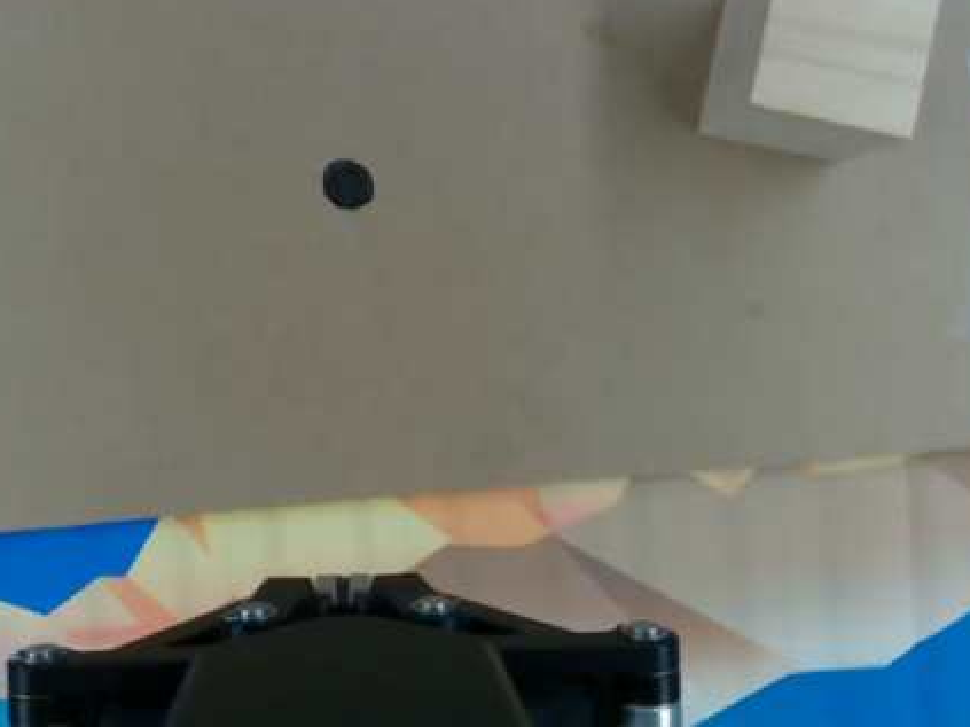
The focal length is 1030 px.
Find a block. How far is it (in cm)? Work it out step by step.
Location: (828, 26)
Endpoints: (718, 34), (924, 77)
Span in pixels = √((924 − 718)² + (77 − 34)²) = 210 px
Physical span ≈ 8.0 cm
Depth = focal length × physical span ÷ span in pixels = 1030 × 8.0 ÷ 210 = 39.2 cm
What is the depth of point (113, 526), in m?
0.450
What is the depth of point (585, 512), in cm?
44.8
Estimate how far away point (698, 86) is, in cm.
44.0
